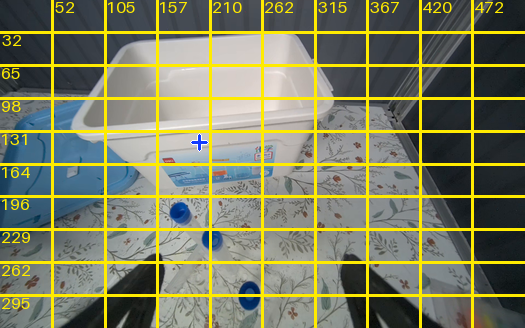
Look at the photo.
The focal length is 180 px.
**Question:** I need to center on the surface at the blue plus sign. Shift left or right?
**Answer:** left

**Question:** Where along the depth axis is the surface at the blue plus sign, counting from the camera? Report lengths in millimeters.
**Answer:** 240 mm

